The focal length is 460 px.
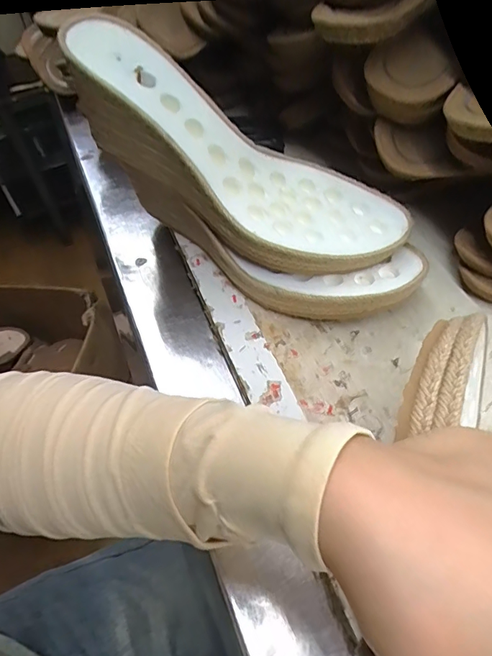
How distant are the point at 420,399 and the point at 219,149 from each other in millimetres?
205

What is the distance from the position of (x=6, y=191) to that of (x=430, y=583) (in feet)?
5.101

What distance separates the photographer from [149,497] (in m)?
0.162

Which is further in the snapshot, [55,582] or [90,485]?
[55,582]

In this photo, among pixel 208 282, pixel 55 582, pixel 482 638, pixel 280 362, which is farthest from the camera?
pixel 55 582

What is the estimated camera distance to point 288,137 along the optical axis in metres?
0.449

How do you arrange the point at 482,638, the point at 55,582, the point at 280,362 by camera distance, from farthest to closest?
the point at 55,582 → the point at 280,362 → the point at 482,638

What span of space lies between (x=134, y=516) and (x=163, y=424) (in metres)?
0.040

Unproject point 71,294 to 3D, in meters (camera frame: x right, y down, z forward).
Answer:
(-0.399, -0.076, 1.046)

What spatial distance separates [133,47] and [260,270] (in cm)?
15.9

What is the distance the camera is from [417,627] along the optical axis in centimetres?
11.3

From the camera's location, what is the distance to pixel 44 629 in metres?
0.360

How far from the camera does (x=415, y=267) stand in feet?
0.978

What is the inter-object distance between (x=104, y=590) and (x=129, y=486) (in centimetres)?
30.8

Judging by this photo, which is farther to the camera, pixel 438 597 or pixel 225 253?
pixel 225 253

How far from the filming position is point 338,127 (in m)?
0.398

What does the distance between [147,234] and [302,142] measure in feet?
0.583

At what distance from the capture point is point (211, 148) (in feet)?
0.973

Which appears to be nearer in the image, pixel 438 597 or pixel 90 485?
pixel 438 597

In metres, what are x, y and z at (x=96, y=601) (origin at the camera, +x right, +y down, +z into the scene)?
(-0.129, 0.235, 0.393)

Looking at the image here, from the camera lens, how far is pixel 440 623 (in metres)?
0.112

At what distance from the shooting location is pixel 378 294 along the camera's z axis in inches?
11.28

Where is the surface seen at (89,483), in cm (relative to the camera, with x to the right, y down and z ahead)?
(-6.0, 6.0, 17.6)
